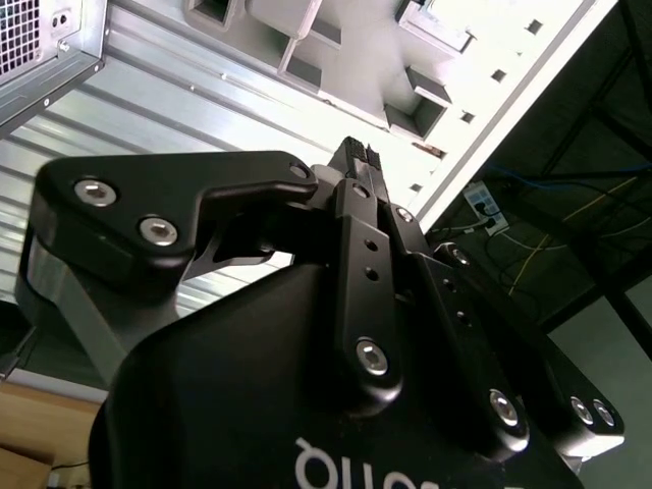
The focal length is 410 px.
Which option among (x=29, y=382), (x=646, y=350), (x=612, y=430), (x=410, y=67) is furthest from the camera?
(x=646, y=350)

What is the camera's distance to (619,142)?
1.234 metres

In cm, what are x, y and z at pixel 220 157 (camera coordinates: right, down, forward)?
(-2.7, -2.2, 10.5)

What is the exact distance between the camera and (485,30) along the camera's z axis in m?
0.295

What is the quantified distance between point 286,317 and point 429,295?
38mm

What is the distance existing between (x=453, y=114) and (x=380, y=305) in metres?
0.308

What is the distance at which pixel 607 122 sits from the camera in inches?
44.85

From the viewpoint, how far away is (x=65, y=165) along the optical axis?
0.076 metres

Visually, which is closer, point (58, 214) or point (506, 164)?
point (58, 214)

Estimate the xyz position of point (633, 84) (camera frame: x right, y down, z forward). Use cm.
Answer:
(87.3, -44.9, 112.5)

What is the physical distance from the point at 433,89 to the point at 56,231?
287 millimetres

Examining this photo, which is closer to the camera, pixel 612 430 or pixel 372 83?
pixel 612 430

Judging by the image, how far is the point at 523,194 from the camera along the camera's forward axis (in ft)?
4.431

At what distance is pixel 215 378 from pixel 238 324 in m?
0.012

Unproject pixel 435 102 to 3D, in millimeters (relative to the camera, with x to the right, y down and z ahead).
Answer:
(82, -103, 295)

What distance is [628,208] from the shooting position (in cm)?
138.0

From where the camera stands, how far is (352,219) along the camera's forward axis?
0.106 metres

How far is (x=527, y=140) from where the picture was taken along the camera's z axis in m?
1.240

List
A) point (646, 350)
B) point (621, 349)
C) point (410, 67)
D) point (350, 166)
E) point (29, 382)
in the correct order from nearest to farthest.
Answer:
point (350, 166) < point (410, 67) < point (29, 382) < point (646, 350) < point (621, 349)

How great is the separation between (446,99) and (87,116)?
30.4cm

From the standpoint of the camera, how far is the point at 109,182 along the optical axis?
7.8 cm

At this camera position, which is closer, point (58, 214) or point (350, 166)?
point (58, 214)
